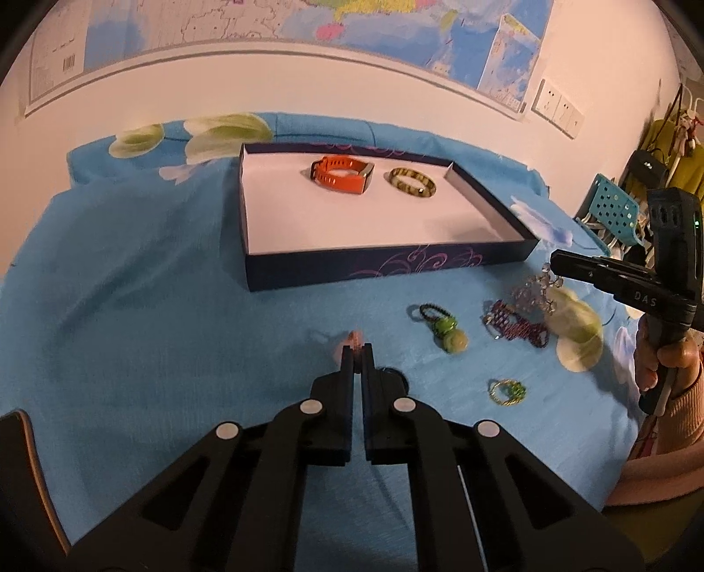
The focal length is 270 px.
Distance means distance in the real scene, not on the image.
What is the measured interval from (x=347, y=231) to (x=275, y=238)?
0.061m

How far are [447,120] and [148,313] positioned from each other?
50.1cm

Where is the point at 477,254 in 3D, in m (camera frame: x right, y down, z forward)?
(0.108, -0.026, 0.221)

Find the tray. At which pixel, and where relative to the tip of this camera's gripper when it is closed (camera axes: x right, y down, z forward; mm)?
(387, 263), offset (24, -49, 57)

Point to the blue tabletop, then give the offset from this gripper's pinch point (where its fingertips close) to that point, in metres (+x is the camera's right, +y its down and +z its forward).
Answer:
[154,335], offset (-0.115, -0.005, -0.007)

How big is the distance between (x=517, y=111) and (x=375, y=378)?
23.81 inches

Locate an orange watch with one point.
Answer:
(342, 175)

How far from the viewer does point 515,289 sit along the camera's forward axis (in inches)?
9.10

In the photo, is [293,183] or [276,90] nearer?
[293,183]

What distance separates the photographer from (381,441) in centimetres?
6.8

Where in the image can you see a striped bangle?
(412, 183)

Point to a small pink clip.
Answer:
(353, 340)

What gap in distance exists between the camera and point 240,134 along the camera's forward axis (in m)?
0.298

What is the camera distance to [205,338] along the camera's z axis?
0.133 m

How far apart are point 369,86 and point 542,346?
393 mm

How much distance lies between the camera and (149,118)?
0.774 feet

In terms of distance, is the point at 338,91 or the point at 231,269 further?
the point at 338,91

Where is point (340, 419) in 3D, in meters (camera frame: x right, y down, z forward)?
(-0.004, 0.042, 0.076)

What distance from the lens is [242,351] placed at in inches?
5.30

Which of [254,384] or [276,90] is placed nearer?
[254,384]

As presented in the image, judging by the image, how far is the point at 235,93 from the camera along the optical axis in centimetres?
26.9

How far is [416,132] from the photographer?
0.391 m
